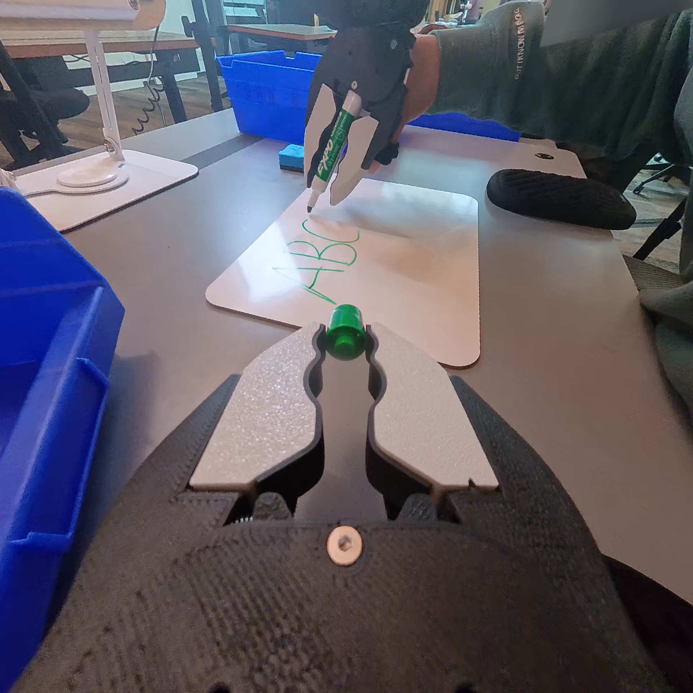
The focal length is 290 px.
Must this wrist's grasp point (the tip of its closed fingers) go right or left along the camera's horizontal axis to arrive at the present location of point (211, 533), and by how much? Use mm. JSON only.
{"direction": "left", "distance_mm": 23}

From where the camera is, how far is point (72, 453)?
0.124 metres

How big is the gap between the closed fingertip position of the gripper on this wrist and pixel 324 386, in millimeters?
65

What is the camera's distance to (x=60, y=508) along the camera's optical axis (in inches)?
4.43

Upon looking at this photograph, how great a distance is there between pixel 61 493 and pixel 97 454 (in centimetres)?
5.1

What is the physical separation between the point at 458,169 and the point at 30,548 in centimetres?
61.7

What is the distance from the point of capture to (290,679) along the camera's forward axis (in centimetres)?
3.7

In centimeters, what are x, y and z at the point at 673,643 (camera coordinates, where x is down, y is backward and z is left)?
(11.4, -11.1, -12.5)

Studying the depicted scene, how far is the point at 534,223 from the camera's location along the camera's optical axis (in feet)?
1.231

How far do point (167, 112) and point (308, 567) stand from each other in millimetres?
3769

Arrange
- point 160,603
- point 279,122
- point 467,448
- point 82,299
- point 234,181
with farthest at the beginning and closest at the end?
1. point 279,122
2. point 234,181
3. point 82,299
4. point 467,448
5. point 160,603

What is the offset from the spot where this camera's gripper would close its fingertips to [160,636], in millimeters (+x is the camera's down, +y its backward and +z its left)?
(49, 104, 25)

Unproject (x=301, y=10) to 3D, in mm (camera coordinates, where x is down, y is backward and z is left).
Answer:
(-4083, -3530, 546)

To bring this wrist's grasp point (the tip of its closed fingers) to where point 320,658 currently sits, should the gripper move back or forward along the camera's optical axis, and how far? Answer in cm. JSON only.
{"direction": "back", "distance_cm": 10.6}

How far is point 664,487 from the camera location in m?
0.165

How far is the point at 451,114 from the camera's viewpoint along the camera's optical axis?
24.69 inches

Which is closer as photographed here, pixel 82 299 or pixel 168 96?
pixel 82 299

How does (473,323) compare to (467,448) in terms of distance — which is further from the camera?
(473,323)

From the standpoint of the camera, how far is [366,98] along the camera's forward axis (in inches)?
10.57

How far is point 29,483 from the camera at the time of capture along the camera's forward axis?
0.102 m

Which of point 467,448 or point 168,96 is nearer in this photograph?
point 467,448

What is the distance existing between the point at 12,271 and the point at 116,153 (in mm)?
369

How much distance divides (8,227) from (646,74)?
0.501m

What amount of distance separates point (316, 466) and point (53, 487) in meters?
0.114

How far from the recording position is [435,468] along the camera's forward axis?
0.219 feet

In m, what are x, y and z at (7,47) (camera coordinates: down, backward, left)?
(-1.040, -1.011, 1.181)

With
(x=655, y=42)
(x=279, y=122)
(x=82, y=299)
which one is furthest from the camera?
(x=279, y=122)
